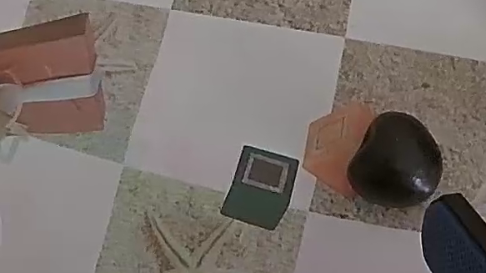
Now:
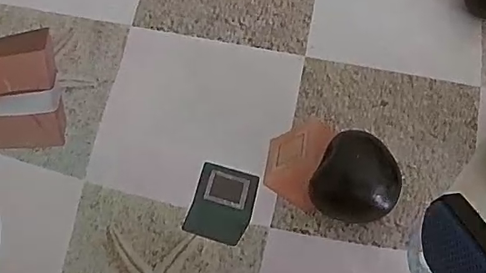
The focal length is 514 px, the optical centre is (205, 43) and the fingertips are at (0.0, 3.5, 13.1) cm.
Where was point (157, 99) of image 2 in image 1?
[197, 83]
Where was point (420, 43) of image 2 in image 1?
[462, 24]
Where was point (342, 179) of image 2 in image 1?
[382, 163]
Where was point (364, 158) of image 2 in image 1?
[404, 141]
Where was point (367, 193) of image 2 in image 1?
[407, 176]
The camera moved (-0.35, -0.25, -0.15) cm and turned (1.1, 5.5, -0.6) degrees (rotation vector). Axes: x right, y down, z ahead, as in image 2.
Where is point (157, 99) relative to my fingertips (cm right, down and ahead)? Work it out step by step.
Same point in image 1: (197, 83)
Lens distortion: small
Corrected for the turn = (197, 83) rotated by (-1.1, -5.5, 0.6) degrees = (147, 93)
Disparity in x = 147 - 157 = -10 px
Pixels from centre = 147 - 205 = -58 px
Depth = (focal length * move right - pixels from centre * move ahead) / disparity = (514 * (-0.35) - (-58) * (-0.15)) / (-10) = (-179.9 - 8.7) / (-10) = -188.6 / (-10) = 18.9 cm
Right of the camera = (x - centre x) * depth / focal length = (157 - 205) * 18.9 / 514 = -1.8 cm
Down from the camera = (y - centre y) * depth / focal length = (99 - 43) * 18.9 / 514 = 2.1 cm
From the fingertips = (right, down, depth) - fingertips = (-1.8, 2.1, 18.9) - (0.0, 3.5, 13.1) = (-1.8, -1.4, 5.8) cm
Would the fingertips close on that exact spot? no
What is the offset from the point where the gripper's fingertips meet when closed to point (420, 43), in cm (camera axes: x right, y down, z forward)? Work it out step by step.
Same point in image 1: (462, 24)
Lens distortion: too large to triangulate
Estimated depth ≈ 17.8 cm
Right of the camera ≈ 8.0 cm
Down from the camera ≈ 0.0 cm
From the fingertips = (right, down, depth) - fingertips = (8.0, 0.0, 17.8) - (0.0, 3.5, 13.1) = (8.0, -3.5, 4.7) cm
Would the fingertips close on that exact spot? no
